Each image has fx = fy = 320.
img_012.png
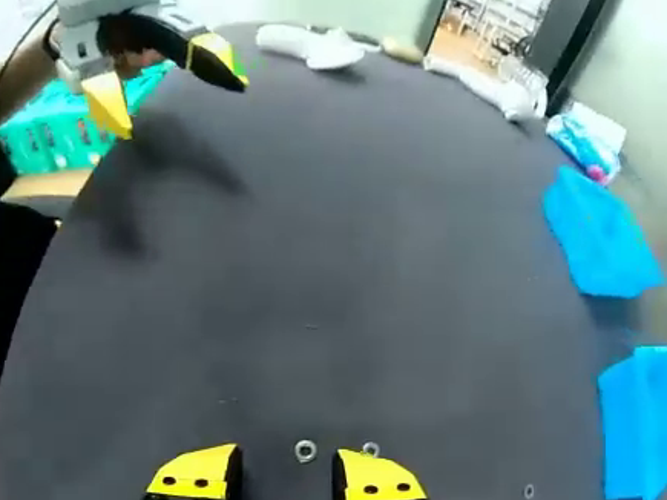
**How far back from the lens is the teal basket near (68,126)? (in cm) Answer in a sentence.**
The distance from the camera to the teal basket near (68,126) comes out to 93.2 cm.

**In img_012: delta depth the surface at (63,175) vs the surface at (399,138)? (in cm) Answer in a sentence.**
Measured from the camera, the surface at (63,175) sits behind the surface at (399,138) by 80.8 cm.

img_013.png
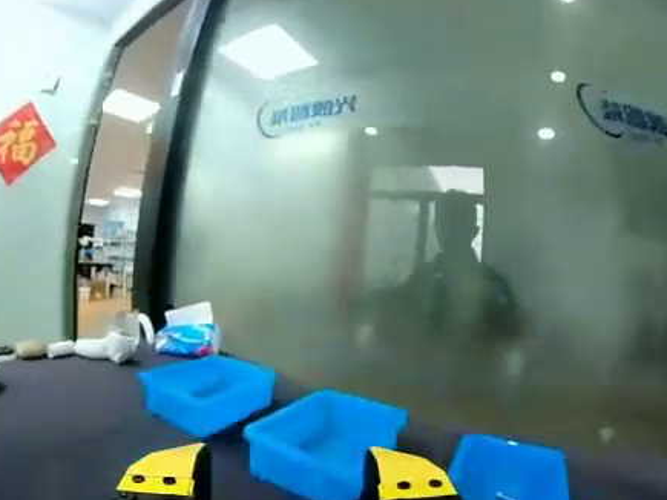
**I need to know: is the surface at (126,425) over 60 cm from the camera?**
No

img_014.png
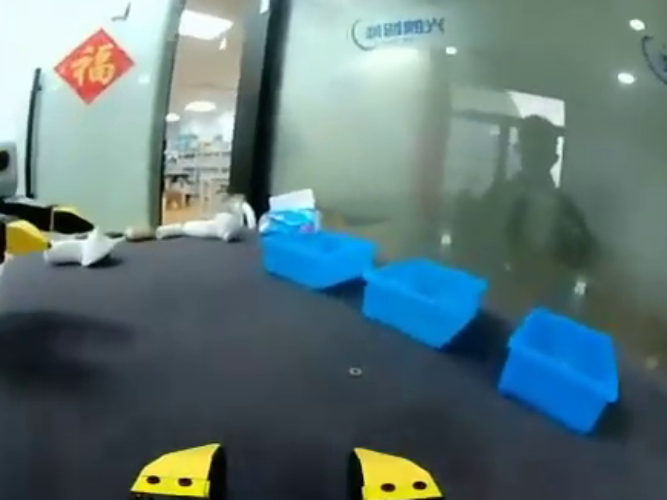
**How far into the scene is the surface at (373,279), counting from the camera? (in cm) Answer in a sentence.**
From the lens, the surface at (373,279) is about 36.7 cm away.

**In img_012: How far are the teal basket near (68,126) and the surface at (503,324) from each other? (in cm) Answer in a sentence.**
The Euclidean distance from the teal basket near (68,126) to the surface at (503,324) measures 150.3 cm.

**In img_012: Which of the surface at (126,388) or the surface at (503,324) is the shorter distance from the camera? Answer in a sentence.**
Of the surface at (503,324) and the surface at (126,388), the one nearer the lens is the surface at (126,388).

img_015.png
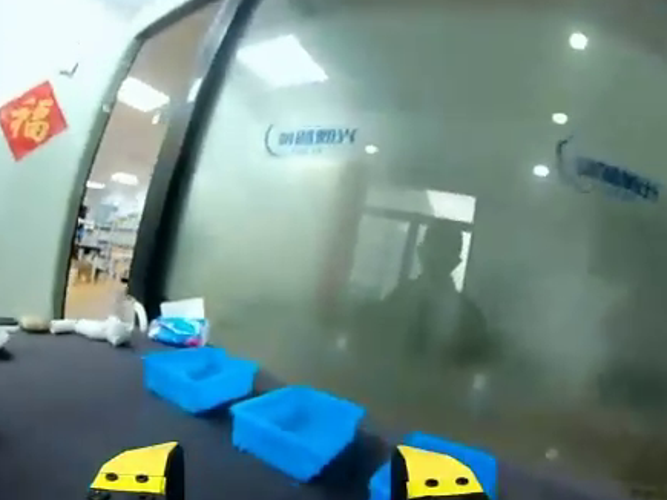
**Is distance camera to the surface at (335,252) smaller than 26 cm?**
No

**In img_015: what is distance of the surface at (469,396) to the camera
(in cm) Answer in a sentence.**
The distance from the camera to the surface at (469,396) is 48.4 cm.

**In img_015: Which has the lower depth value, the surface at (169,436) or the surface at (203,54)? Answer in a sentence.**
Comparing the surface at (169,436) and the surface at (203,54), the smaller distance from the camera belongs to the surface at (169,436).

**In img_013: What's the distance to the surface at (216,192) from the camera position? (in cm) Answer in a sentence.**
From the lens, the surface at (216,192) is about 74.6 cm away.

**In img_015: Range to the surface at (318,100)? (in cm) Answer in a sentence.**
The surface at (318,100) has a depth from the camera of 73.3 cm.

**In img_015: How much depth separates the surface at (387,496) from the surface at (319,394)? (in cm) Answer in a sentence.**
The distance from the camera to the surface at (319,394) minus the distance to the surface at (387,496) comes out to 22.4 cm.

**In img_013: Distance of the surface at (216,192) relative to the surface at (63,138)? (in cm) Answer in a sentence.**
A straight line from the surface at (63,138) to the surface at (216,192) would be 125.8 cm long.

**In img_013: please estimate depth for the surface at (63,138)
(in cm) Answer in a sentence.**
The surface at (63,138) lies at roughly 118.0 cm from the camera.

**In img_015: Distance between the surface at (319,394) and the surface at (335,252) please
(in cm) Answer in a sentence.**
From the surface at (319,394) to the surface at (335,252) it is 28.8 cm.

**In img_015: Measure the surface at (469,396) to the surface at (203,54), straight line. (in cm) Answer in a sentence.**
The actual distance between the surface at (469,396) and the surface at (203,54) is close to 123.8 cm.

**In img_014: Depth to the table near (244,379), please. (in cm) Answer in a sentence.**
Measured from the camera, the table near (244,379) is 22.9 cm away.

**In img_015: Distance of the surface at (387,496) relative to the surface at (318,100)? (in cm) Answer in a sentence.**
The Euclidean distance from the surface at (318,100) to the surface at (387,496) measures 77.5 cm.

